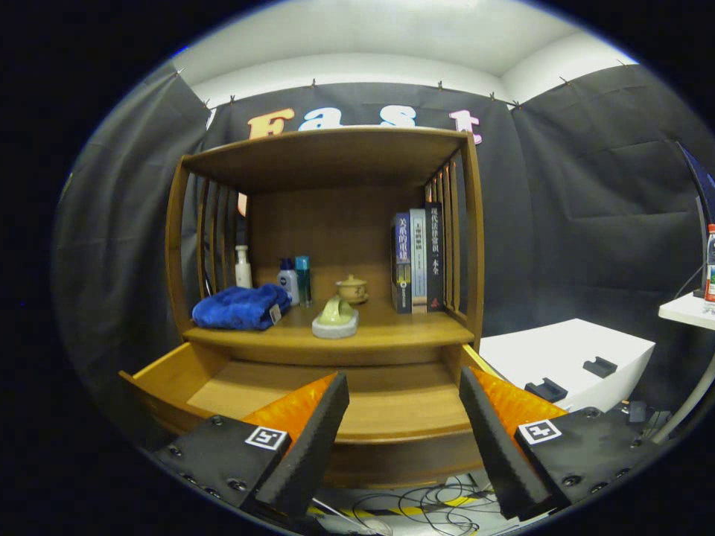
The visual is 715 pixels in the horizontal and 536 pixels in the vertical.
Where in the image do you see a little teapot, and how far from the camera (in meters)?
(352, 289), 0.657 meters

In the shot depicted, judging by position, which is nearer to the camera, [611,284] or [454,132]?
[454,132]

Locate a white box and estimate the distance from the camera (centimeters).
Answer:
(567, 357), 38.6 centimeters

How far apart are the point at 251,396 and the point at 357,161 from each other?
2.032 ft

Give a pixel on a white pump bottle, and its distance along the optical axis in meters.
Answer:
[243,268], 0.648 meters

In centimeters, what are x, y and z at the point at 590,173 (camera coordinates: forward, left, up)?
(72.6, -116.9, 60.8)

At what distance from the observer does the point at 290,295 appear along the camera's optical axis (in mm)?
673

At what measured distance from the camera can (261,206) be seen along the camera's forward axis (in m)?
0.76

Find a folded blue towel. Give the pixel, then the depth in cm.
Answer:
[240, 307], 43.4 cm

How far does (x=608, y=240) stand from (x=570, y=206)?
30.5 cm

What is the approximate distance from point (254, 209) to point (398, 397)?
0.75 meters

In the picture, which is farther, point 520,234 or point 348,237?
point 520,234

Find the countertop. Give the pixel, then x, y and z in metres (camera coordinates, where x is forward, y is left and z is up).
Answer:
[396,335], at (0.392, -0.063, -0.130)

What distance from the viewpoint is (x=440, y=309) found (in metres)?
0.54

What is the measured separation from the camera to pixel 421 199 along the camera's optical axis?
2.402ft

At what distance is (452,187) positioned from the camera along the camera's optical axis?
1.543 ft

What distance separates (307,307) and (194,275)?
2.812ft

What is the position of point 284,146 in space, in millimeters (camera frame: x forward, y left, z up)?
(419, 158, 278)

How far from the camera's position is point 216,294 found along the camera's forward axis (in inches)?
19.51

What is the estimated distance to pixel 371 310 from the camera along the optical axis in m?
0.60

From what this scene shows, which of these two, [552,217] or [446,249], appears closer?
[446,249]

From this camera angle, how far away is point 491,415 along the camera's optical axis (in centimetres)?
7.3
